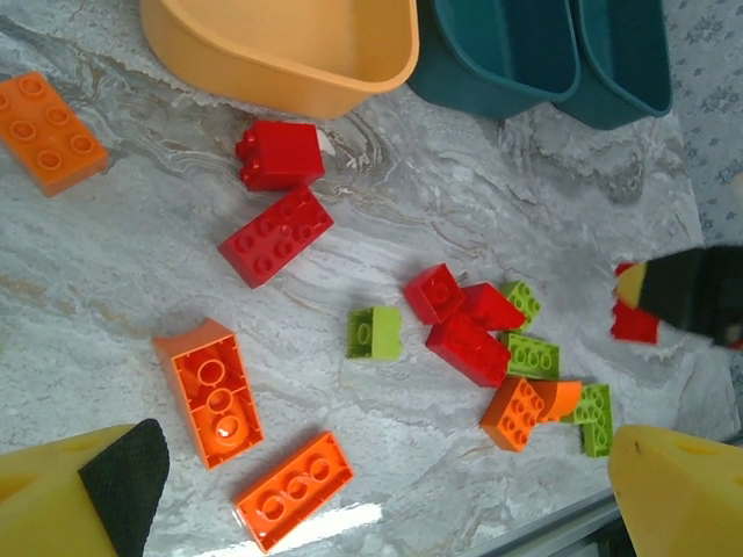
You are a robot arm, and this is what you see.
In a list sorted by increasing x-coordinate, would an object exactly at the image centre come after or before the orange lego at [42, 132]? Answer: after
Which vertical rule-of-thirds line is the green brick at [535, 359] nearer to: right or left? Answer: right
